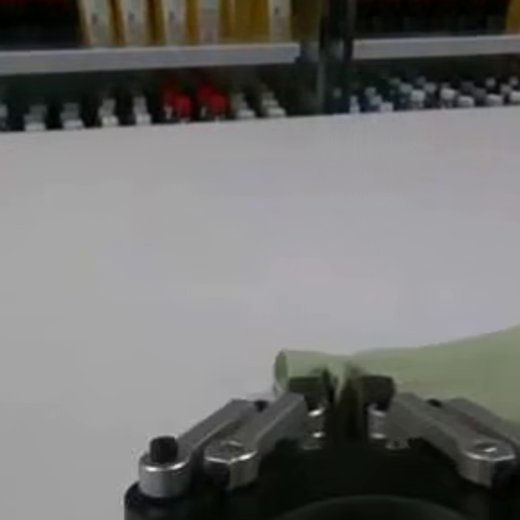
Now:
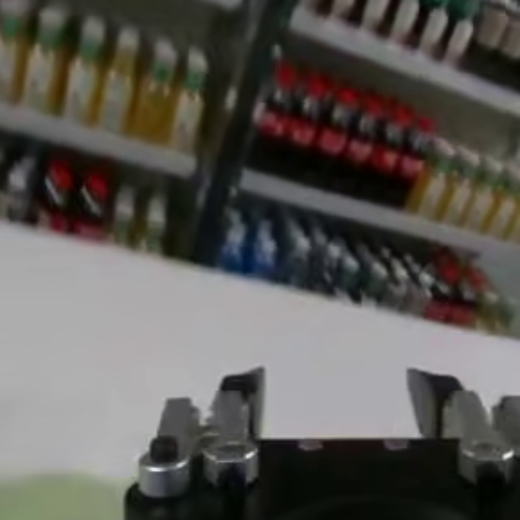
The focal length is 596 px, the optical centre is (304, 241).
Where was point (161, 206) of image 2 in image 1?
[273, 100]
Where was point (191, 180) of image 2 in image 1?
[300, 66]
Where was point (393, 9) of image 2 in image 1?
out of view
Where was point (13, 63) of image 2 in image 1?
[106, 3]
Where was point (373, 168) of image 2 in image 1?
out of view
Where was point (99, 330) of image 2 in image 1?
[426, 176]
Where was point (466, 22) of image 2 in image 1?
out of view
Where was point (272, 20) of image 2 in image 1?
out of view
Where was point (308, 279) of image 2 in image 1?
hidden
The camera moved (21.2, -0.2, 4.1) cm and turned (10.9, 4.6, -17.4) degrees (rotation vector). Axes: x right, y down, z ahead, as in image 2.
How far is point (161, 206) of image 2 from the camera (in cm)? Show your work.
In image 1: (273, 100)
Lens distortion: small
Without the rotation = (273, 100) rotated by (-10.9, -4.6, 17.4) degrees = (253, 204)
Disparity in x = 253 - 161 = 92 px
Pixels from centre = 253 - 304 = -51 px
Depth = (focal length * move right - pixels from centre * move ahead) / disparity = (596 * 21.2 - (-51) * 4.1) / 92 = (12635.2 - (-209.1)) / 92 = 12844.3 / 92 = 139.6 cm
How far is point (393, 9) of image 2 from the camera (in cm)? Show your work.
In image 1: out of view, so can't triangulate
Depth by eye ~ 132.2 cm
